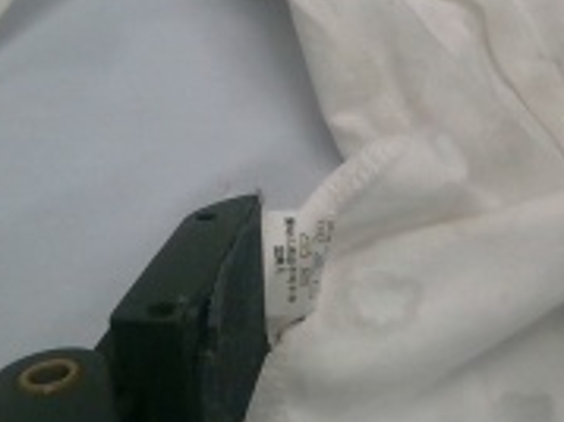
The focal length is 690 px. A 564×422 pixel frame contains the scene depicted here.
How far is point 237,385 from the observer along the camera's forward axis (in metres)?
0.090

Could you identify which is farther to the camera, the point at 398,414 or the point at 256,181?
the point at 256,181

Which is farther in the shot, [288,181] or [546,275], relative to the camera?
[288,181]

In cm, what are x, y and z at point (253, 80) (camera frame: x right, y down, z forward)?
(-0.7, -3.7, 20.0)

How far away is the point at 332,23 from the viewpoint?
185 mm

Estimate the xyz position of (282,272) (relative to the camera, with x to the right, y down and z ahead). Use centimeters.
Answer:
(0.0, 1.1, 12.4)

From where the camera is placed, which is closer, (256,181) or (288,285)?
(288,285)

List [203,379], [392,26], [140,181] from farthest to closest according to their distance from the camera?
[392,26], [140,181], [203,379]

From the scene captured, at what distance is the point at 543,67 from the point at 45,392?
215 mm

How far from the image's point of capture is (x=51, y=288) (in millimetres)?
152

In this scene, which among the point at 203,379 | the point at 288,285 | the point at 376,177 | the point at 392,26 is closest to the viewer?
the point at 203,379

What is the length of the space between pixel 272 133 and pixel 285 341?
74mm

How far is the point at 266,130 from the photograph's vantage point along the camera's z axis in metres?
0.192

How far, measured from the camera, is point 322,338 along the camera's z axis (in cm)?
13.8

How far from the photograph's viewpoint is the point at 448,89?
0.644ft

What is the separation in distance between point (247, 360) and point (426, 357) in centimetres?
6.6

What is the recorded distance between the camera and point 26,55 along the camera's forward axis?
0.593ft

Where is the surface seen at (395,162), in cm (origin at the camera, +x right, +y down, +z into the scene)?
(2.6, -1.1, 15.3)

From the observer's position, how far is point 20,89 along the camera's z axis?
175mm

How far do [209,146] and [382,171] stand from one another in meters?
0.053

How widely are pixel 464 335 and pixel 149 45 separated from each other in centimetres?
11.5

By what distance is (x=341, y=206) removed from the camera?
142mm

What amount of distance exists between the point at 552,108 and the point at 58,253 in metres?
0.167
